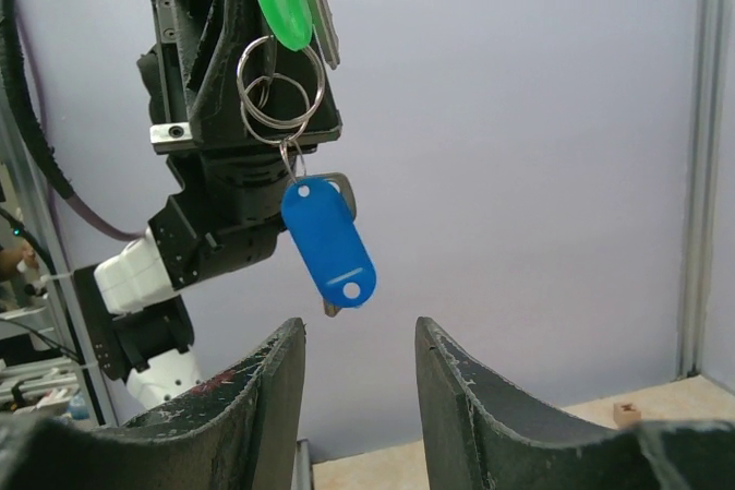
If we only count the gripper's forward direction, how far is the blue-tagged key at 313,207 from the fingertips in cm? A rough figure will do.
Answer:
3 centimeters
